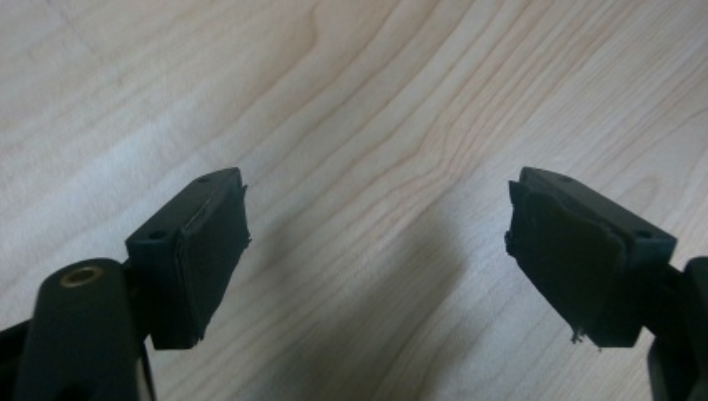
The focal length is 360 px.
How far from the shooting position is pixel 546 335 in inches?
4.53

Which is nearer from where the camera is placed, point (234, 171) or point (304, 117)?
point (234, 171)

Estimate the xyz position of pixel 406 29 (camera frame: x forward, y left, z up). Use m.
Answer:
(0.137, -0.020, 0.065)

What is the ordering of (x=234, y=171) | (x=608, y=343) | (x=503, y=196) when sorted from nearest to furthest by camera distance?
(x=608, y=343) → (x=234, y=171) → (x=503, y=196)

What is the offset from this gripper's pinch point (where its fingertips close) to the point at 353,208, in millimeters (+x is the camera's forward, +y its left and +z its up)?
(12, 5, -7)

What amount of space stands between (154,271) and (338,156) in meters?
0.069

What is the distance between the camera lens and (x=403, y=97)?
13.0cm

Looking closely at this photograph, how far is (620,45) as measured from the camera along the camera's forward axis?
0.143 metres

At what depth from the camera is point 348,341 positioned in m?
0.110

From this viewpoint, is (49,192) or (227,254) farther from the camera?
(49,192)

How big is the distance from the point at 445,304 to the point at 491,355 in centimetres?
2.1

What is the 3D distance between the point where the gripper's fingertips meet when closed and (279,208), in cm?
3.1

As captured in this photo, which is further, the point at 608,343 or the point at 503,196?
the point at 503,196

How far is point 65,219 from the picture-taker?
0.111m

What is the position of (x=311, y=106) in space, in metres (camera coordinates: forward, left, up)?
(0.126, 0.015, 0.033)

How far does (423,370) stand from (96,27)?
15.9 cm

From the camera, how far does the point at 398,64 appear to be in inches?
5.23

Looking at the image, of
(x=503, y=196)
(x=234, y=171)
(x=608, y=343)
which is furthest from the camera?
(x=503, y=196)

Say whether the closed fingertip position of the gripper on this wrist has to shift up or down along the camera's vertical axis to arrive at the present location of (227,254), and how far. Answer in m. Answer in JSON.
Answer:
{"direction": "down", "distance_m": 0.018}

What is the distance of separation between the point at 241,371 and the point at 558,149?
129 mm

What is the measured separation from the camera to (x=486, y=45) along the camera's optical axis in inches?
5.43

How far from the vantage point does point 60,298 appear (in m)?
0.062

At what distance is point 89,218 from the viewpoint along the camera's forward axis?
11.2 centimetres

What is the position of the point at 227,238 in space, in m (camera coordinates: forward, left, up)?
(0.089, 0.031, -0.009)

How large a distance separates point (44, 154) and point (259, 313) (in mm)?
86

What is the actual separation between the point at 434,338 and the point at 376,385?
0.074 feet

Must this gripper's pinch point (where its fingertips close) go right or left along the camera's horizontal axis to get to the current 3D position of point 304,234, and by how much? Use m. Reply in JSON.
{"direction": "left", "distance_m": 0.021}
